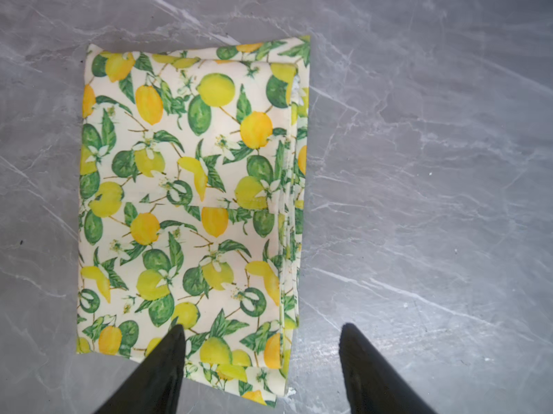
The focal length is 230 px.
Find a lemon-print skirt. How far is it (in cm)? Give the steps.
Pixel: (194, 149)
Opposite edges: (79, 213), (302, 221)
Apparent size = √((302 - 79)² + (221 - 213)²) = 223 px
Real size ≈ 17.3 cm
Depth = focal length × real size / apparent size = 230 × 17.3 / 223 = 17.8 cm
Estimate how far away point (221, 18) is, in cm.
19.4
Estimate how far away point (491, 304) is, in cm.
15.6
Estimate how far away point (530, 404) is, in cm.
15.2
